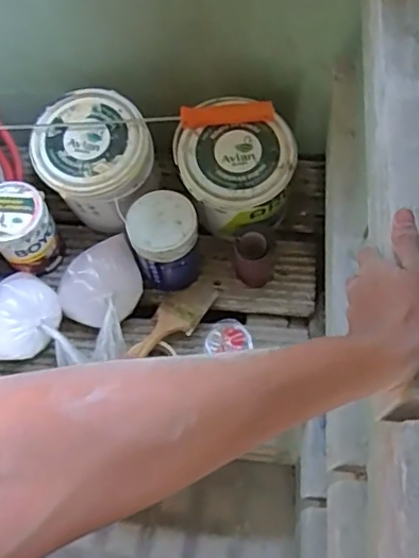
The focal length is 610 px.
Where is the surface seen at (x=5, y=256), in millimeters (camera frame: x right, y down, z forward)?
(-330, -37, 1005)

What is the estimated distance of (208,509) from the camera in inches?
59.19

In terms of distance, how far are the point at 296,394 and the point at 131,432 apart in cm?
10.5

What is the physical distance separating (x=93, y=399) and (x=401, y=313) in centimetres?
22.8

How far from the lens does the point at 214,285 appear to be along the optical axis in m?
1.069

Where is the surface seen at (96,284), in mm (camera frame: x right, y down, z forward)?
(-180, 8, 981)

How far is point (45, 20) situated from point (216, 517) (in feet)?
3.785

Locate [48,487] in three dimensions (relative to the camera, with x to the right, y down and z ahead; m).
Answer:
(-0.069, 0.090, 0.270)

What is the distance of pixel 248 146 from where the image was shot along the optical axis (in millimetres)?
928

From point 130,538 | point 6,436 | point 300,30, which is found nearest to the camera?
point 6,436

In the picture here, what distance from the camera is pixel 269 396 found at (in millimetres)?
337

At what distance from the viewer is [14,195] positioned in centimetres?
98.0

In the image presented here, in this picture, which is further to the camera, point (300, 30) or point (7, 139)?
point (7, 139)

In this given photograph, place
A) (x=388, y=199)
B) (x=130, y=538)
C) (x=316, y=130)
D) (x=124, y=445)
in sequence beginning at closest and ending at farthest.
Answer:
(x=124, y=445)
(x=388, y=199)
(x=316, y=130)
(x=130, y=538)

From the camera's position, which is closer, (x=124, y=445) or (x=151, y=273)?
(x=124, y=445)

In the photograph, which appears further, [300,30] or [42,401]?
[300,30]

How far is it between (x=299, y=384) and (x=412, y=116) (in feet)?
0.970

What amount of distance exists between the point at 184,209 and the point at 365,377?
1.965ft

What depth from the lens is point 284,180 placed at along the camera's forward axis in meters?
0.917

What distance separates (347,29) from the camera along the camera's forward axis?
853 mm

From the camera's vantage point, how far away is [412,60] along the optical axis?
0.549m

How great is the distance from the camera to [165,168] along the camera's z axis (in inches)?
44.94

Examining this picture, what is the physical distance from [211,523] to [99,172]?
951 millimetres
